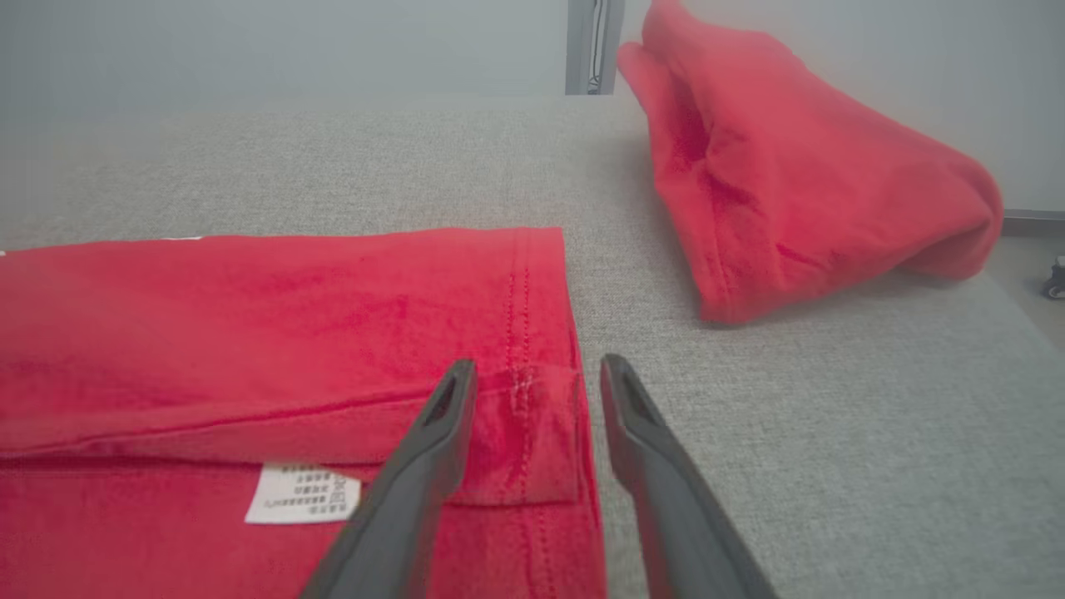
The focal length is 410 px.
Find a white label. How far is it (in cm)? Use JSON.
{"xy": [304, 493], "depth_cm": 10.1}
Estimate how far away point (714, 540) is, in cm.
6.1
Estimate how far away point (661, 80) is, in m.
0.171
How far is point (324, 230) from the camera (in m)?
0.182
